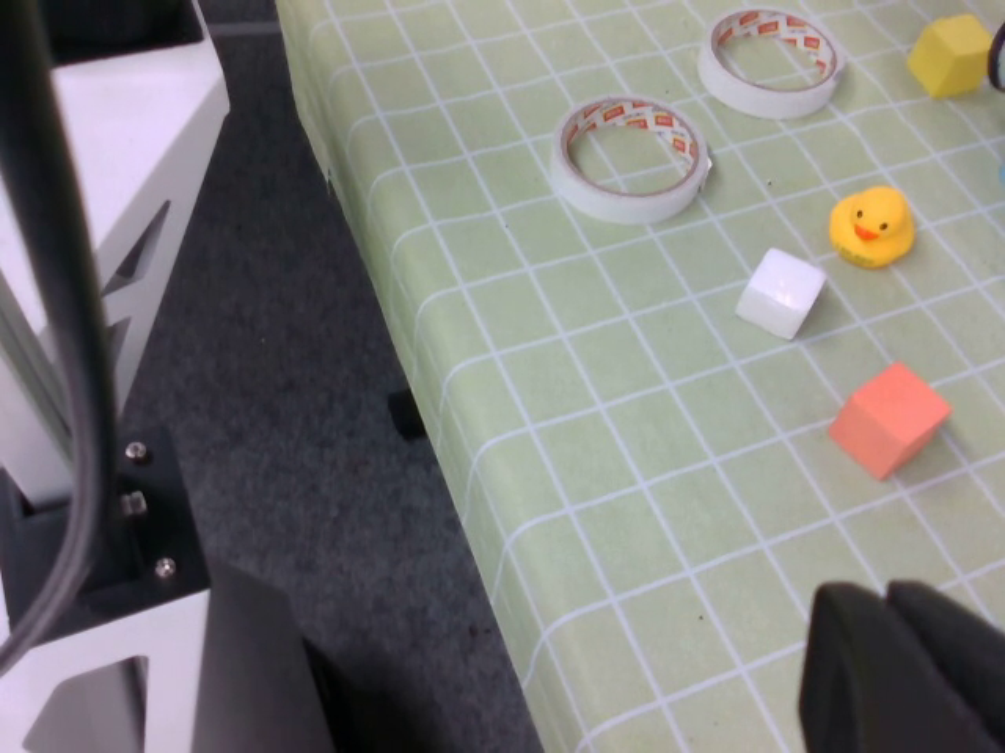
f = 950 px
1. A scanner reads this picture one horizontal line at a time, beginning with the top line. Which of the orange cube at (891, 416) or the yellow rubber duck does it reach first?
The yellow rubber duck.
2. Where would the orange cube at (891, 416) land, bottom or top, once the image is given a quarter-turn clockwise?
Bottom.
3. A hand reaching in from which edge of the photo is more likely to knock the yellow rubber duck, left or right?
Right.
4. If the photo were rotated 90 degrees clockwise, which would be further right: the orange cube at (891, 416) or the yellow rubber duck?
The yellow rubber duck.
